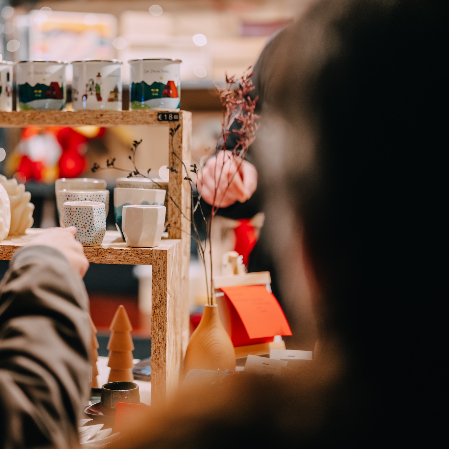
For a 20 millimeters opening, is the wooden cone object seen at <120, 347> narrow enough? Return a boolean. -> false
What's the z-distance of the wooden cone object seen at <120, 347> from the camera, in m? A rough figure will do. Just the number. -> 1.62
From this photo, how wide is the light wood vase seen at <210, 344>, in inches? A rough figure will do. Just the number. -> 3
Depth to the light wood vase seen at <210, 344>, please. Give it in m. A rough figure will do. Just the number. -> 1.50
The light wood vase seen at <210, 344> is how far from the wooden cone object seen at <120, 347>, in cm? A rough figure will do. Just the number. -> 19
